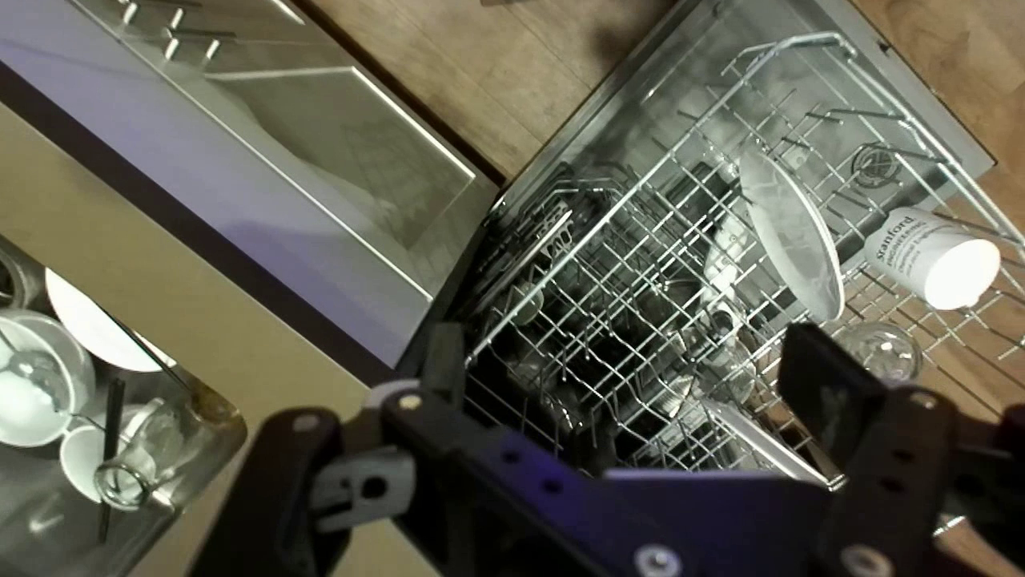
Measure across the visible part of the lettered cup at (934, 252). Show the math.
Actual size: about 7.8 cm
Opposite edges: (909, 289), (955, 224)
Size in the image = sqrt((955 - 909)^2 + (289 - 224)^2) = 80 px
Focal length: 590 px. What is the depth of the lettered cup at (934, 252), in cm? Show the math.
Depth = focal length * actual size / size in the image = 590 * 7.8 / 80 = 57.5 cm
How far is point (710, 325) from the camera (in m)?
0.784
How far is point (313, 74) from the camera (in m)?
0.985
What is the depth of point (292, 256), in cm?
55.3
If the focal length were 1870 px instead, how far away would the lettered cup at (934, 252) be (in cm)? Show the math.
Depth = focal length * actual size / size in the image = 1870 * 7.8 / 80 = 182.3 cm
